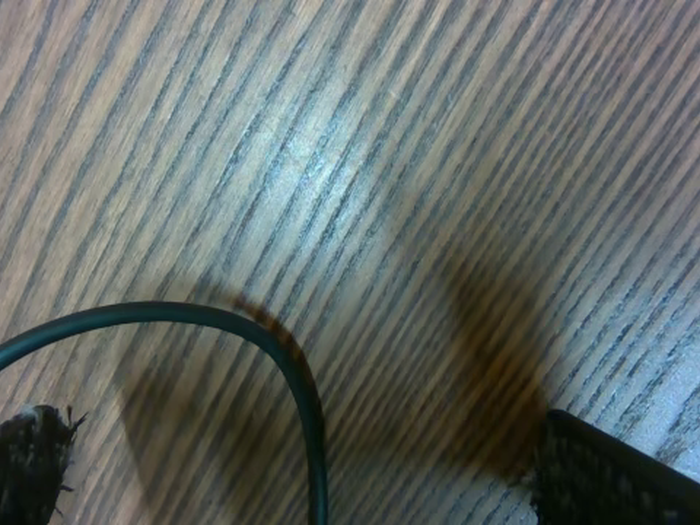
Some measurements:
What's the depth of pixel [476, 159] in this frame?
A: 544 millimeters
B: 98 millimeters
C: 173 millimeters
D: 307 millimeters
B
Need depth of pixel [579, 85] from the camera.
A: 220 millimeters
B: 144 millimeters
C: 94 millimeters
C
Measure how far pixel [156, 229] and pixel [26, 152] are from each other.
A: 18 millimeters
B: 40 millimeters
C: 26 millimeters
B
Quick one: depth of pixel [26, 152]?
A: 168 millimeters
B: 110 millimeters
B
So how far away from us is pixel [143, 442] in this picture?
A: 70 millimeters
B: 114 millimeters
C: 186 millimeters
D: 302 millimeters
B
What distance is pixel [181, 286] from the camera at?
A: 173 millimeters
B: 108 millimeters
B
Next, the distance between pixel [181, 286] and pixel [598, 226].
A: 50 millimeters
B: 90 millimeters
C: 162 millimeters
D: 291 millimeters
B
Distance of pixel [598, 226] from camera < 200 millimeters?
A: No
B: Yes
B
